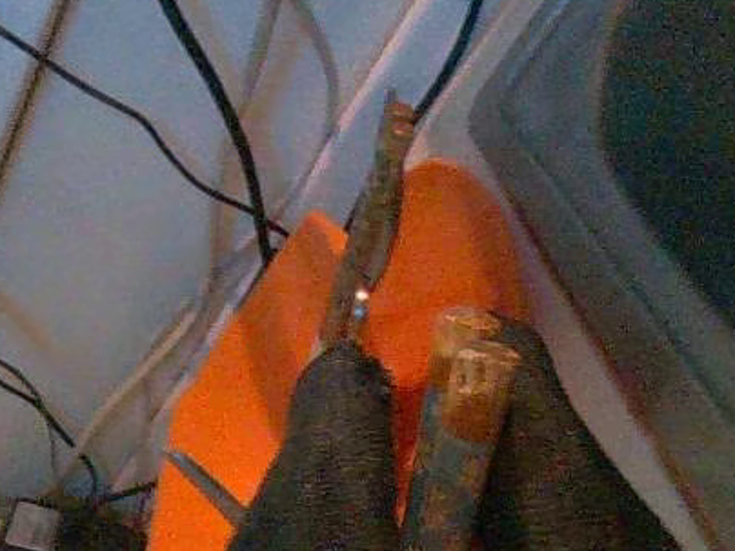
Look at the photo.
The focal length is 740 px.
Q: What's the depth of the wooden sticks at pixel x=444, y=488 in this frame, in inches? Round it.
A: 3 inches
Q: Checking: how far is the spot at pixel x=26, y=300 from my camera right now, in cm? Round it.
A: 48 centimeters
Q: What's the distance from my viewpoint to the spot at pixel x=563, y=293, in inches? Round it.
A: 10 inches
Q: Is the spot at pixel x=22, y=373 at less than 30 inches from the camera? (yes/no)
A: yes
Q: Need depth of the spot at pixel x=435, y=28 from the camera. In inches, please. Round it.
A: 17 inches
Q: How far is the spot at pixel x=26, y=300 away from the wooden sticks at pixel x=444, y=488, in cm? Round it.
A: 46 centimeters
